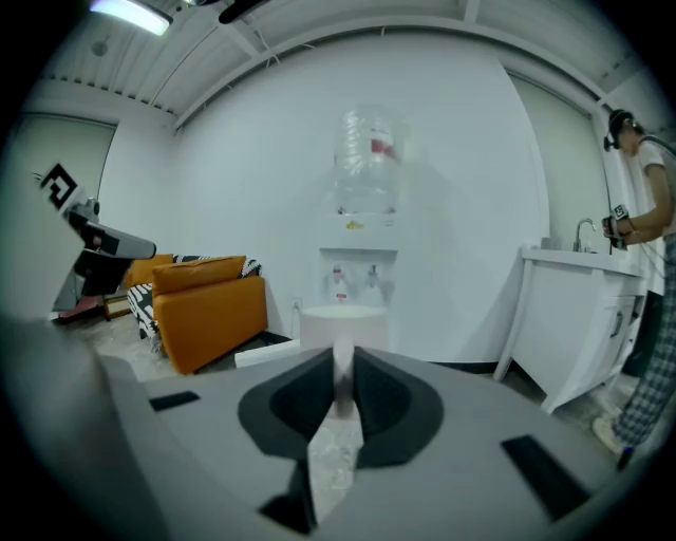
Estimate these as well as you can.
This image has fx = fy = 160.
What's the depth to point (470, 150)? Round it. 24 in.
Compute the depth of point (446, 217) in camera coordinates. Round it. 28 in.
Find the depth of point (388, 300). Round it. 19 in.
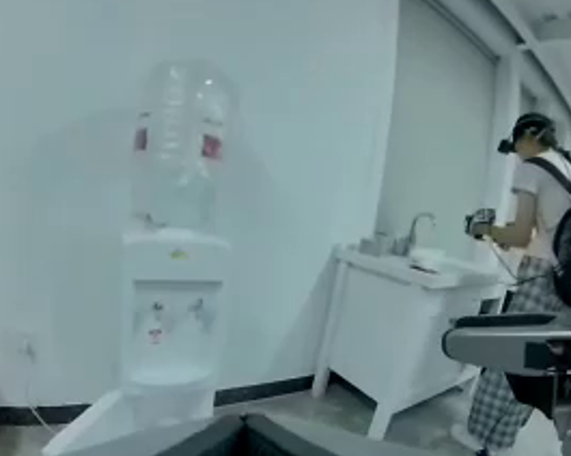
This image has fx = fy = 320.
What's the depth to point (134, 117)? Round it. 40 in.
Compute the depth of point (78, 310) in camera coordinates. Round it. 39 in.
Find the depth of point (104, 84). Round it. 37 in.
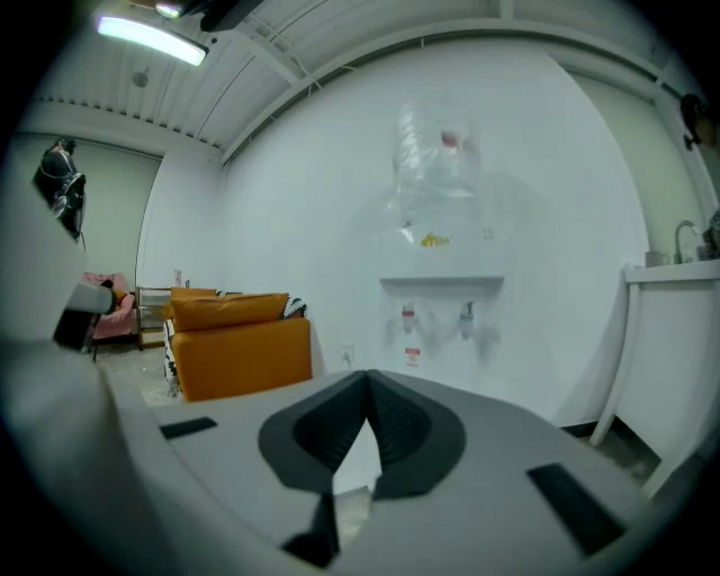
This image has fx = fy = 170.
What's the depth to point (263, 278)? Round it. 49 in.
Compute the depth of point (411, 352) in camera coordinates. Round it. 14 in.
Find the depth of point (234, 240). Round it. 62 in.
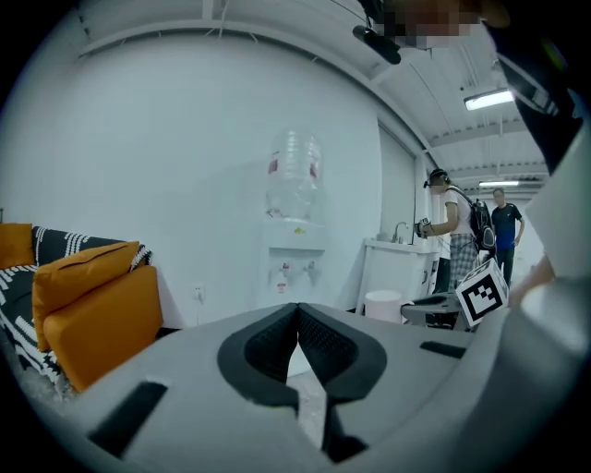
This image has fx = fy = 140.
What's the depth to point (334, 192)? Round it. 42 in.
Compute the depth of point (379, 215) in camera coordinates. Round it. 52 in.
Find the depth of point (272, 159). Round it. 24 in.
